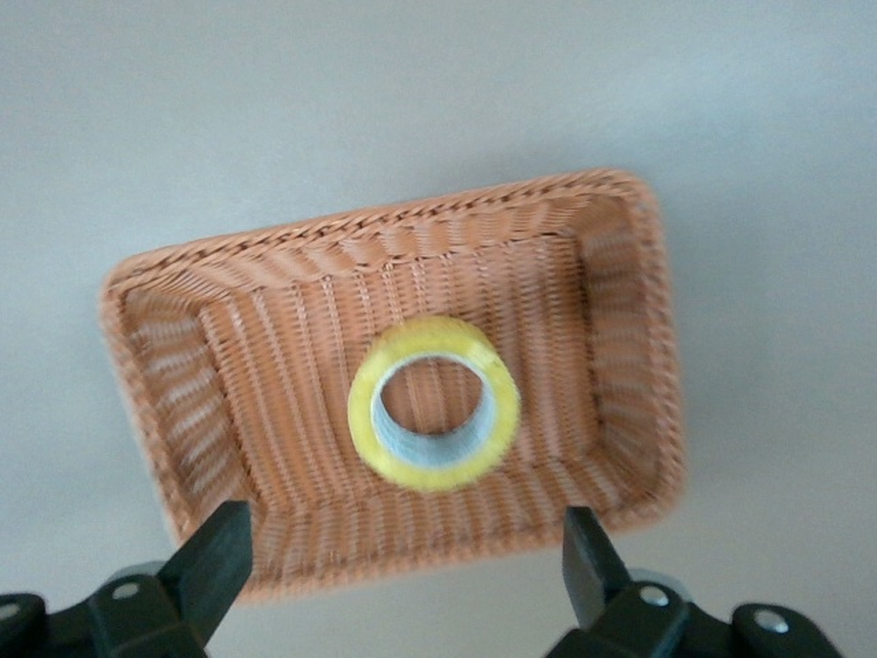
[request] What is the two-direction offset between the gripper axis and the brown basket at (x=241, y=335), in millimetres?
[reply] left: 134, up: 43
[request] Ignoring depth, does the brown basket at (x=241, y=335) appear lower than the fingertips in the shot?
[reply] no
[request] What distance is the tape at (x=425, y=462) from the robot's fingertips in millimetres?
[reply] 204
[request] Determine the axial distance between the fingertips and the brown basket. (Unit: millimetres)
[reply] 219
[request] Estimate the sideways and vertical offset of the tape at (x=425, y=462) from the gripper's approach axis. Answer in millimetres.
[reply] left: 2, down: 43
